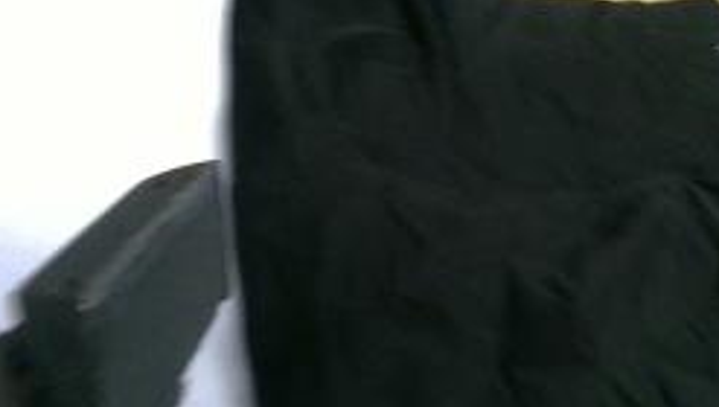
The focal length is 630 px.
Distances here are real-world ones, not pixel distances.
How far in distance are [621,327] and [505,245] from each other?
0.046 metres

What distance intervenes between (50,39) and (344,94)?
0.292ft

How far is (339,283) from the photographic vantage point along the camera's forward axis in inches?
6.97

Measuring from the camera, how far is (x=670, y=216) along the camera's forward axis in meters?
0.237

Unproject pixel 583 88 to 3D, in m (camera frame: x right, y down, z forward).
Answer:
(0.098, -0.050, 0.266)

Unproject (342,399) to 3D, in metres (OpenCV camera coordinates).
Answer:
(-0.004, 0.048, 0.161)

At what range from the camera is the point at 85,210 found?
16.4cm

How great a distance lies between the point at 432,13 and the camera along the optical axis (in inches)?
9.81

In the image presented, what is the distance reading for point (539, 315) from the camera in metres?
0.194

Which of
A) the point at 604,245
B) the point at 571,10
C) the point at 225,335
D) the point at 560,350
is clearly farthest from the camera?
the point at 571,10

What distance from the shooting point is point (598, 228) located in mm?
225

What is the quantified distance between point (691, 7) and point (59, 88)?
1.080ft

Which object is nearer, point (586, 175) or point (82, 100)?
point (82, 100)

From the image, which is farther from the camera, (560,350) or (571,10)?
(571,10)

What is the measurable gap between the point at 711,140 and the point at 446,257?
171 millimetres

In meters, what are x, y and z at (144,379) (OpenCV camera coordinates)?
(-0.023, 0.019, 0.072)

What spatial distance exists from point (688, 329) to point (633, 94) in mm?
114

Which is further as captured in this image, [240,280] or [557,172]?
[557,172]

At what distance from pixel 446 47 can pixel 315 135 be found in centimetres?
7.3

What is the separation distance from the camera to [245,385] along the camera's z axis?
155 millimetres

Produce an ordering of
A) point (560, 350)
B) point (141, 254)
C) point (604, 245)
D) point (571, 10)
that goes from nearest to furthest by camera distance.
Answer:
point (141, 254)
point (560, 350)
point (604, 245)
point (571, 10)

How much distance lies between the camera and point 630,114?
10.60 inches

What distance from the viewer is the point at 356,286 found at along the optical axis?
0.179m
